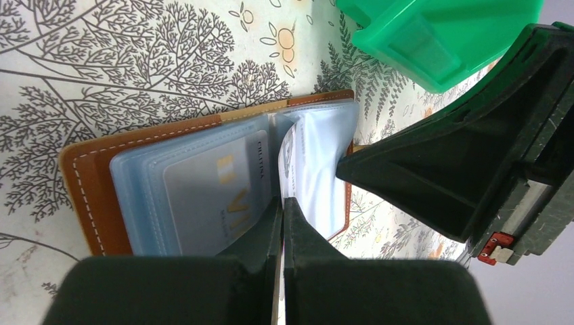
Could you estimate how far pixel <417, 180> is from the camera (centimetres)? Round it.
16

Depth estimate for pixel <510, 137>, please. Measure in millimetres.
122

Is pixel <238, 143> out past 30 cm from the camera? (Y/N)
N

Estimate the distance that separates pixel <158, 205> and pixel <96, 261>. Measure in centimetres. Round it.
7

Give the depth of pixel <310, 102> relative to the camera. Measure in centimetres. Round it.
17

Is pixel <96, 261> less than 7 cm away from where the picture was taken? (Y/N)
Y

